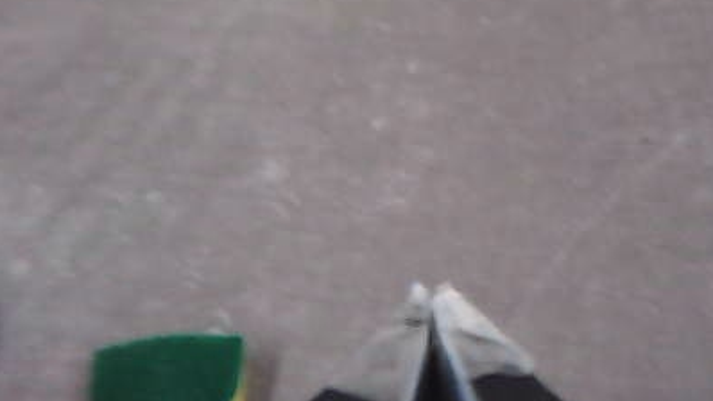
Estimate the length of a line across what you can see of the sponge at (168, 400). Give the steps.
Actual span ≈ 6.5 cm
Edge pixels: (90, 400), (246, 400)
Span in the image = 246 - 90 = 156 px
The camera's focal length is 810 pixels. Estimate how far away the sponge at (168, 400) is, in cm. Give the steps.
Distance = focal length × actual span / span in the image = 810 × 6.5 / 156 = 33.8 cm
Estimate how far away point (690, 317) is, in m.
0.426
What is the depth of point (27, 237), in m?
0.479
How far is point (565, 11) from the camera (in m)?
0.720
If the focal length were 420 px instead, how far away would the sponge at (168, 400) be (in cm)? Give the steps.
Distance = focal length × actual span / span in the image = 420 × 6.5 / 156 = 17.5 cm
